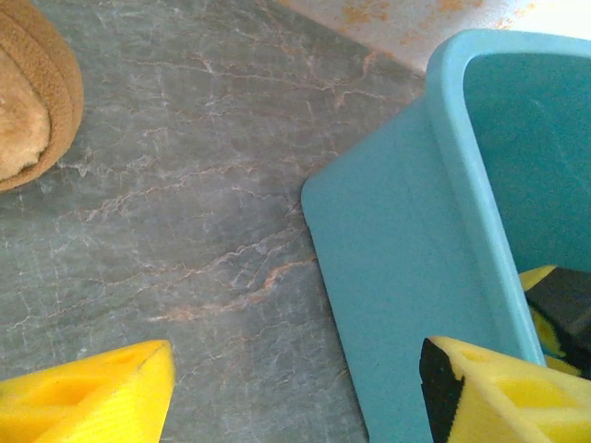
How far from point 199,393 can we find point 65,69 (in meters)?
0.226

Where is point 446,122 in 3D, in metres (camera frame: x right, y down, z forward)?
(0.070, -0.045, 0.162)

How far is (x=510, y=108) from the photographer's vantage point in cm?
30.0

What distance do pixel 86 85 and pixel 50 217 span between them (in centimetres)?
10.1

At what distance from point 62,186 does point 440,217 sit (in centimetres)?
24.1

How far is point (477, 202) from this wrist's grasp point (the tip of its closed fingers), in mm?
113

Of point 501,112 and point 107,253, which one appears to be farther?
point 501,112

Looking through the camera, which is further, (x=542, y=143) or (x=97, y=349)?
(x=542, y=143)

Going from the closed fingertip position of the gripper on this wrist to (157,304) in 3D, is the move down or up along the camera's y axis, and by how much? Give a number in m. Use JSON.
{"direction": "down", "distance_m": 0.024}

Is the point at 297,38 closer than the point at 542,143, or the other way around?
the point at 542,143

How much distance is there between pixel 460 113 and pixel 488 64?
0.065 m

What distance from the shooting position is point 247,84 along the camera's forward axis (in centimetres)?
32.9

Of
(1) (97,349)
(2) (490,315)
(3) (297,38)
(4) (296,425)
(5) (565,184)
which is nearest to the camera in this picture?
(2) (490,315)

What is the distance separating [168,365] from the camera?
9.3 cm

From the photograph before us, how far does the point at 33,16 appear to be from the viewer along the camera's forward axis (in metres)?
0.189

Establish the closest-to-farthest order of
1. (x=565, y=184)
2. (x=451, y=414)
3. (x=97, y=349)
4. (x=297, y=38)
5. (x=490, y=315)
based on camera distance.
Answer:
(x=451, y=414), (x=490, y=315), (x=97, y=349), (x=565, y=184), (x=297, y=38)

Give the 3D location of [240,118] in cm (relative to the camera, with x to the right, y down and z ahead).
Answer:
(-4.4, -9.1, 31.9)

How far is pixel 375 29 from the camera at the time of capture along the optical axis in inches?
15.69

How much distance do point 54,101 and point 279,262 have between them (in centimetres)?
19.4

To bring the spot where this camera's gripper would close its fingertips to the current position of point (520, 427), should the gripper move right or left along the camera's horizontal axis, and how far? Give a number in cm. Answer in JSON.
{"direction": "right", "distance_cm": 3.3}

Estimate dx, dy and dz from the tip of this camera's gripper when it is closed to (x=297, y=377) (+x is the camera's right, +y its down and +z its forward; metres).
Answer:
(0.004, 0.094, 0.206)

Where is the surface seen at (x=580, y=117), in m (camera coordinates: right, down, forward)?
(0.235, -0.085, 0.293)

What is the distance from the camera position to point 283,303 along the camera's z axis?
306 mm

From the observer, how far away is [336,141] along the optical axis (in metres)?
0.366

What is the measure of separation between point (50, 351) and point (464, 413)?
0.802 feet

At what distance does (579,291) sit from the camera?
213mm

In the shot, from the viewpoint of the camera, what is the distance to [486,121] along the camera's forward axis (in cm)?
32.2
